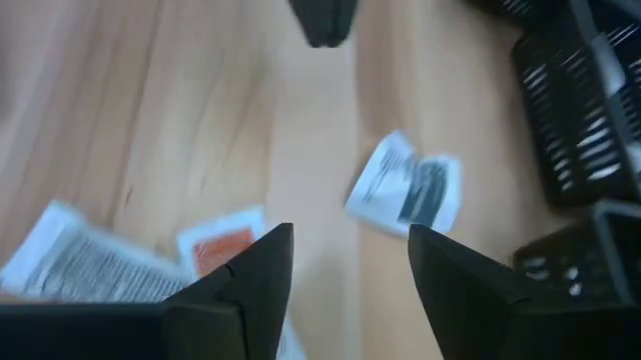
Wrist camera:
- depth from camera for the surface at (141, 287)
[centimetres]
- about 10.7 centimetres
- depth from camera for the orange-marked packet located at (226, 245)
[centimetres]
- about 12.1 centimetres
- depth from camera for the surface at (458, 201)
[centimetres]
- about 17.7 centimetres
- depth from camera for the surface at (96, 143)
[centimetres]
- about 11.7 centimetres
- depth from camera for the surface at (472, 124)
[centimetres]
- about 20.3 centimetres
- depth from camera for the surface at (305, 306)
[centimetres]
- about 12.8 centimetres
